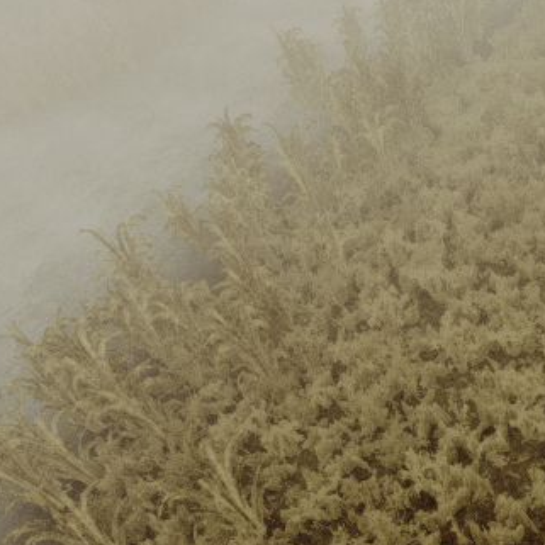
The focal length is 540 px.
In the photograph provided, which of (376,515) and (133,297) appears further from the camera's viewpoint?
(133,297)

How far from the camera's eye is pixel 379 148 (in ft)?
29.4

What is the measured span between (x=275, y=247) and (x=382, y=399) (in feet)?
11.2

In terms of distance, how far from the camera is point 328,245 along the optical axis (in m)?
7.32

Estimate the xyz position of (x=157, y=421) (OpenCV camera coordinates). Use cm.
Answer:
(-136, 184, 687)

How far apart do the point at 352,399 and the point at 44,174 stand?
44.2ft

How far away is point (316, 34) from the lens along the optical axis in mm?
16928

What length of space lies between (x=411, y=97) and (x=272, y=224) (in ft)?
11.3

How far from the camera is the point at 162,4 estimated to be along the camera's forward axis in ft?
69.0

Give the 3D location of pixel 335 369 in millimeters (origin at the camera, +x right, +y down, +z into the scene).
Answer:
(854, 1255, 6946)

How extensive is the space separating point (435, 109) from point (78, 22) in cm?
2412

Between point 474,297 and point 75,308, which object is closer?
point 474,297

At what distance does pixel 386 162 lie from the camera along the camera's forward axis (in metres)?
8.94

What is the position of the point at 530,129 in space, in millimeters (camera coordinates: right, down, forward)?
(4200, -2308, 8360)

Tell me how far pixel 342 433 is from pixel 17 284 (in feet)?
28.7

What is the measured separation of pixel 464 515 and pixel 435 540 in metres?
0.43

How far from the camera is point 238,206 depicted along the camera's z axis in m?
8.53

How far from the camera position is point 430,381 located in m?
6.10

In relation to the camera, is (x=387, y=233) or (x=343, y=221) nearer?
(x=387, y=233)

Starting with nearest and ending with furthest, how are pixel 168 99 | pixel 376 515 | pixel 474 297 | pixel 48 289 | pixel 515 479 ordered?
pixel 376 515
pixel 515 479
pixel 474 297
pixel 48 289
pixel 168 99

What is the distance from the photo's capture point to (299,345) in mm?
6705

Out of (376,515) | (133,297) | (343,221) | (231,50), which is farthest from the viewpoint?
(231,50)

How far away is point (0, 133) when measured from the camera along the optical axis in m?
21.4
